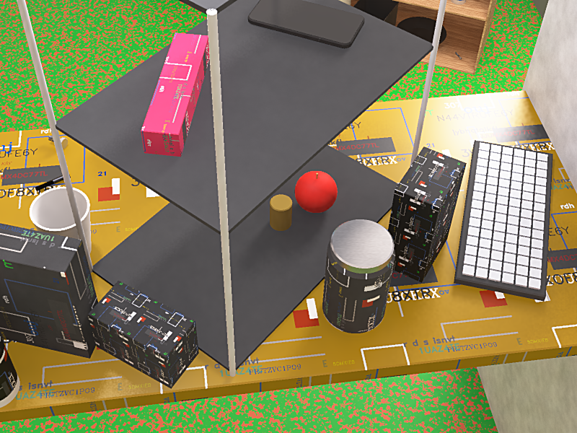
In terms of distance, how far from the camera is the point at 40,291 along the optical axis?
102.9cm

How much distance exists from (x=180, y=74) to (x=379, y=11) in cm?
191.1

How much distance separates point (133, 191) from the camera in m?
1.332

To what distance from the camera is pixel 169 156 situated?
38.45 inches

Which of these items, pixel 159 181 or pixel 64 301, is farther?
pixel 64 301

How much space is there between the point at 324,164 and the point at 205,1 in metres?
0.695

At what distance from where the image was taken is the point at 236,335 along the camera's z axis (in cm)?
115.2

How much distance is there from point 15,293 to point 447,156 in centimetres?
60.1

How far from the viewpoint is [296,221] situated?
129.0 centimetres

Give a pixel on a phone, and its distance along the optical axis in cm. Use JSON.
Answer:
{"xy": [308, 21], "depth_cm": 114.1}

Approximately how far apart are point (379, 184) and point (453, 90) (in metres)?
1.338

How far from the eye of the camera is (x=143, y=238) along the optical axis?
4.139 ft

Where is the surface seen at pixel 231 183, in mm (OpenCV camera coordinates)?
(-65, -37, 950)

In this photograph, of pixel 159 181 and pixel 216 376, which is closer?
pixel 159 181

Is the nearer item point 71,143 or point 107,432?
point 71,143

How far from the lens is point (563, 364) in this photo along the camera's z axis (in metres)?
1.460

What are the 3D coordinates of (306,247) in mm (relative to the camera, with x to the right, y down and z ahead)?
(26, 47, 1256)

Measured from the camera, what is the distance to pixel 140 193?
1329 millimetres
